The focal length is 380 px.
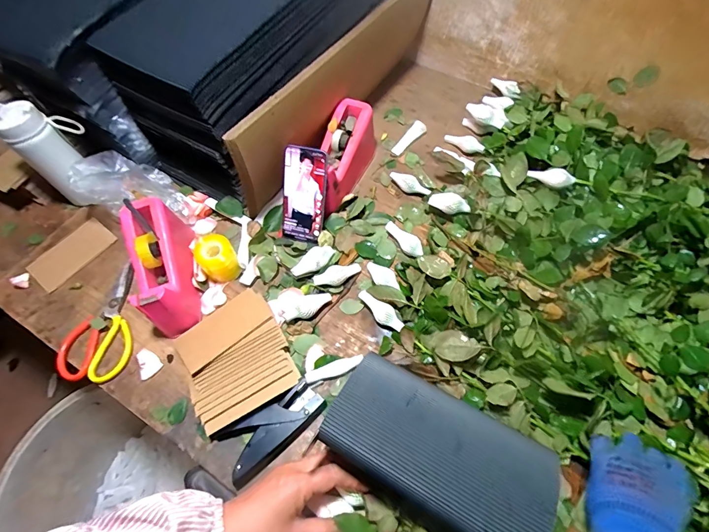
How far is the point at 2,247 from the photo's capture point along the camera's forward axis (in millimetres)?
688

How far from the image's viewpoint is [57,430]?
100.3 cm

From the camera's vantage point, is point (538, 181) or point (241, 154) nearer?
point (241, 154)

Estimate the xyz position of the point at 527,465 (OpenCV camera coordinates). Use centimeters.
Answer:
(15.2, 17.6, 33.4)

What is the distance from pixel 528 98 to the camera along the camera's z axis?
0.774 metres

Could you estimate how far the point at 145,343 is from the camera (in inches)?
23.67

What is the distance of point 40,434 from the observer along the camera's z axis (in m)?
0.975

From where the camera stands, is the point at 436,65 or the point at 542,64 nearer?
the point at 542,64

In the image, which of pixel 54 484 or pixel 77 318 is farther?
pixel 54 484

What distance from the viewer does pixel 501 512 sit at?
32.2 cm

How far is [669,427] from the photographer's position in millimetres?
499

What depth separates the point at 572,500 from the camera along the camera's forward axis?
0.479 meters

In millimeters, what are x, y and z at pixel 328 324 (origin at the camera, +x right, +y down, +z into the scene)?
(-42, 95, 608)

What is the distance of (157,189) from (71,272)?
0.213 m

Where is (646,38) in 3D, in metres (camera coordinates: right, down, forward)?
(0.518, -0.404, 0.670)

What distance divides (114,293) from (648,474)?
773mm

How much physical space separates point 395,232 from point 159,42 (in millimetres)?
638

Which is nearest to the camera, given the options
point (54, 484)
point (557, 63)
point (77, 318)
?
point (77, 318)

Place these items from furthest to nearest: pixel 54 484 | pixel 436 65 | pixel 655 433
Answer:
pixel 54 484 → pixel 436 65 → pixel 655 433

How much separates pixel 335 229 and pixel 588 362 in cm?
44.6

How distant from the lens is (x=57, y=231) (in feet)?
2.300

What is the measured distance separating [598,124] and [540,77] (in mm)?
175

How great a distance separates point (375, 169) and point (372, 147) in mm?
44
